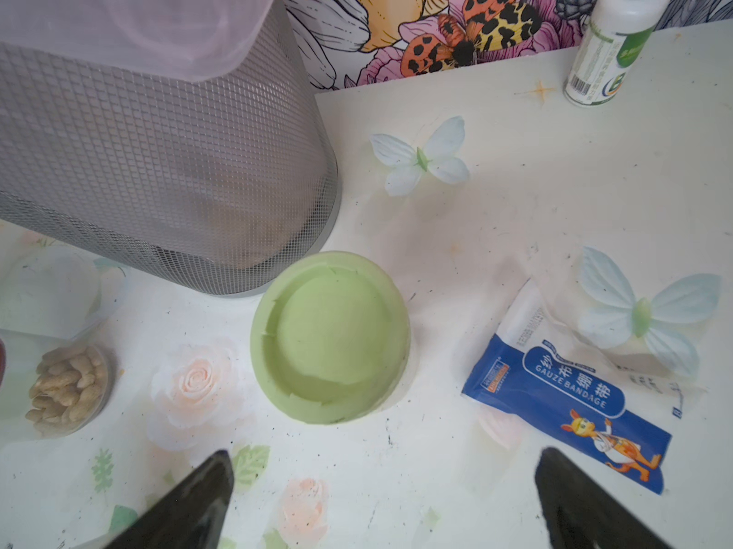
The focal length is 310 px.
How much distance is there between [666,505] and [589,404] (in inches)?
3.45

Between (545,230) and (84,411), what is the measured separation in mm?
454

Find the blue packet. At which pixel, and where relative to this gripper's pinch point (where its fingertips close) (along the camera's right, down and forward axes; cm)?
(566, 404), offset (13.2, 3.0, 10.8)

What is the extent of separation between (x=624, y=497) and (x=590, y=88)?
331mm

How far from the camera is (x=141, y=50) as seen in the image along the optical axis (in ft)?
0.375

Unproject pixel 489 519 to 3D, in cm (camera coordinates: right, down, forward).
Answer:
(9.2, 16.9, 21.5)

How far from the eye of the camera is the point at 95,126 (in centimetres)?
15.8

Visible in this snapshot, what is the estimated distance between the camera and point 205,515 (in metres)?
0.077

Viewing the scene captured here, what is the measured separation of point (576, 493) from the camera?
2.77 inches

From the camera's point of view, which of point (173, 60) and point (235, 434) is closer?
point (173, 60)

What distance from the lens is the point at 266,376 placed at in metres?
0.150

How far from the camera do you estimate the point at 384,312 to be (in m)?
0.147

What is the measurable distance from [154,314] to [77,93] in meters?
0.249

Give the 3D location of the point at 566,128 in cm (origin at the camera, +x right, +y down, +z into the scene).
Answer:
(20.3, -13.7, 30.4)

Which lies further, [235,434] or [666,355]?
[235,434]

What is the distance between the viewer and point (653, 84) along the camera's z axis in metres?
0.299

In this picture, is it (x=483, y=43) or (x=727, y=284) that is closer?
(x=727, y=284)

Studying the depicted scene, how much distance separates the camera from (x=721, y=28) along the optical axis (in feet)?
0.997

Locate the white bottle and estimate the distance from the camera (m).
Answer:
[604,52], 0.265 m
